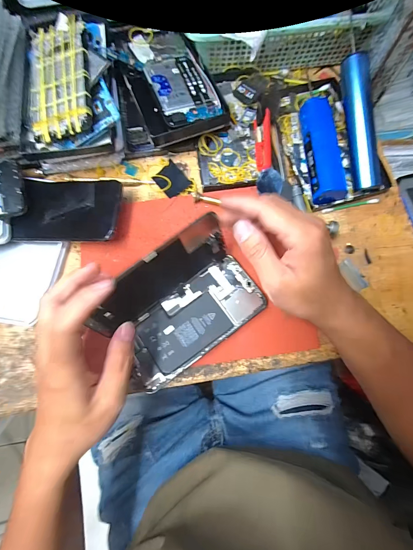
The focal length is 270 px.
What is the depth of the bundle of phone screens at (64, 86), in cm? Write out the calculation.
Opposite edges: (61, 13), (72, 136)
Real size ≈ 14.0 cm
Apparent size = √((72 − 61)² + (136 − 13)²) = 123 px
Distance = focal length × real size / apparent size = 270 × 14.0 / 123 = 30.7 cm
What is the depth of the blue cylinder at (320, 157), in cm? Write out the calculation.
Opposite edges: (313, 96), (331, 204)
Real size ≈ 13.1 cm
Apparent size = √((331 − 313)² + (204 − 96)²) = 109 px
Distance = focal length × real size / apparent size = 270 × 13.1 / 109 = 32.4 cm
